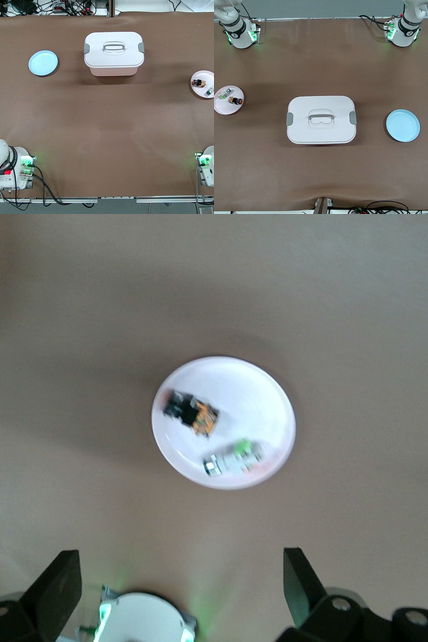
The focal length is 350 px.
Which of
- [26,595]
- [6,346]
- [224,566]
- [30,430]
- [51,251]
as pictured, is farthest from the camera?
[224,566]

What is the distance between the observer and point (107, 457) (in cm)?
51.1

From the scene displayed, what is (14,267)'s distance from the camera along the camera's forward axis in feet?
1.355

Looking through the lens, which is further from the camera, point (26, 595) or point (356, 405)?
point (356, 405)

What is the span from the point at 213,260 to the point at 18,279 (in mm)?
245

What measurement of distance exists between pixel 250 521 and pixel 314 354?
26.2cm

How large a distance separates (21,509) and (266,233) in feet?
1.854

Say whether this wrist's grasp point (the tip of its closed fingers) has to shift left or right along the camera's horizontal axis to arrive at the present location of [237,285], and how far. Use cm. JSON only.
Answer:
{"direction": "right", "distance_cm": 4.2}

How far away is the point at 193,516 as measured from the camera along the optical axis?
0.534m

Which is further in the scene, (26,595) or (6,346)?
(6,346)

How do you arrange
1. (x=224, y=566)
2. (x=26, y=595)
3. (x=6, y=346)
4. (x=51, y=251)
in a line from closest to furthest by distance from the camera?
(x=26, y=595) < (x=51, y=251) < (x=6, y=346) < (x=224, y=566)

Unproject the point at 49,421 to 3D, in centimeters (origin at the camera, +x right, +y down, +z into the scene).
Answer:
(-24.2, -1.0, 49.9)

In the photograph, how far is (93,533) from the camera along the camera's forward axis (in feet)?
1.912

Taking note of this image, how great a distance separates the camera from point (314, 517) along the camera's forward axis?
0.502m

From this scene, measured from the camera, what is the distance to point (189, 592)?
0.609 m

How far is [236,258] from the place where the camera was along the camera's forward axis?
37.6cm

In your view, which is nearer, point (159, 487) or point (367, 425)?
point (367, 425)

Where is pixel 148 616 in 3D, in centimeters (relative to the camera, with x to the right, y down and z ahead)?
(-11.4, 32.9, 59.3)

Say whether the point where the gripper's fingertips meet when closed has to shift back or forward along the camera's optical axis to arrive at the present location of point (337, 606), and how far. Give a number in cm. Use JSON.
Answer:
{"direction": "back", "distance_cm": 6.0}

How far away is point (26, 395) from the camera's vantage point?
0.486m

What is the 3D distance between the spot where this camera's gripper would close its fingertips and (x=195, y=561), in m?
0.442

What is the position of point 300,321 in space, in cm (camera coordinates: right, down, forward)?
(9.8, -12.1, 39.4)

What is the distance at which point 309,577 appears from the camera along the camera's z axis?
0.122m

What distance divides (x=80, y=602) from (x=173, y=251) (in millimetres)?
651

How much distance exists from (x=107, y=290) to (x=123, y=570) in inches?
18.46

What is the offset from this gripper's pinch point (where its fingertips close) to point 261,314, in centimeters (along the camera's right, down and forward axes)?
(7.0, -19.0, 23.3)

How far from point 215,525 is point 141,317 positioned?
32.1 centimetres
